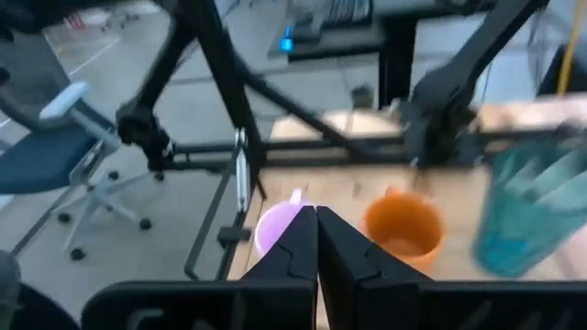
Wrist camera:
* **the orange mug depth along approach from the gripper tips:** 23 centimeters.
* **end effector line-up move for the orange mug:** Right: 13 centimeters; down: 14 centimeters.
